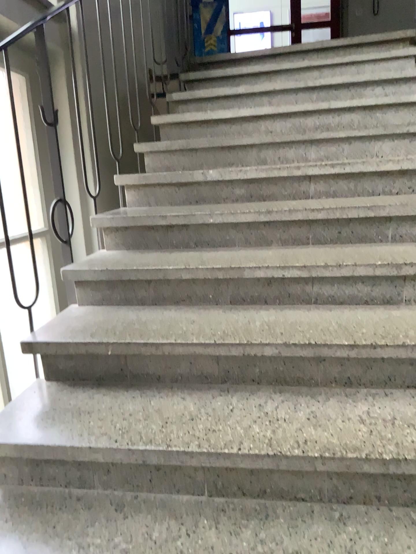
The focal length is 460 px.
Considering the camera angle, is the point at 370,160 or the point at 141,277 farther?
the point at 370,160

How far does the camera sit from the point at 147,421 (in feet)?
4.26

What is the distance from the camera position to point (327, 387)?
4.63ft

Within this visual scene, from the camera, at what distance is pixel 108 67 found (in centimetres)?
314

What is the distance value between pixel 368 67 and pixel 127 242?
1991 mm

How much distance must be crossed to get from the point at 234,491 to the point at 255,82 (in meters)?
2.64

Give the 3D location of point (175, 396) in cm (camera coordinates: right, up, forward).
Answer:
(-10, -39, 144)

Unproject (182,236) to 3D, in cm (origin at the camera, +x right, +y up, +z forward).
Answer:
(-11, 15, 203)

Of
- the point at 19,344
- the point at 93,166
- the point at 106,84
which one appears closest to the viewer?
the point at 19,344

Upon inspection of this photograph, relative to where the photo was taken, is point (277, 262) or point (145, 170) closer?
point (277, 262)

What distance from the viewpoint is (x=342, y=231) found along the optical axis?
1.87 m

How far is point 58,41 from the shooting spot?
6.12ft

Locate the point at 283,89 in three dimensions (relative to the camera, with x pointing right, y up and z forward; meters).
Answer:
(0.48, 1.13, 2.87)

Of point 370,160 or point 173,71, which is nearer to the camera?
point 370,160

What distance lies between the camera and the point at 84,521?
115 centimetres

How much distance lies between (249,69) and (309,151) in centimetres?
129

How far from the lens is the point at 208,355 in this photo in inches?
56.2

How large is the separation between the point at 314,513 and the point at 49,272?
80.9 inches

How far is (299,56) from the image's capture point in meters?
3.40

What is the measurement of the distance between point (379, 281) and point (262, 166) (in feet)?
2.98

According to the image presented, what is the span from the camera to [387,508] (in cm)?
113

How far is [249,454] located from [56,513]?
20.6 inches

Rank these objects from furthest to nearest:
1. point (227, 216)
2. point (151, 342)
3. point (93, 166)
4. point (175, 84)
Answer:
1. point (175, 84)
2. point (93, 166)
3. point (227, 216)
4. point (151, 342)
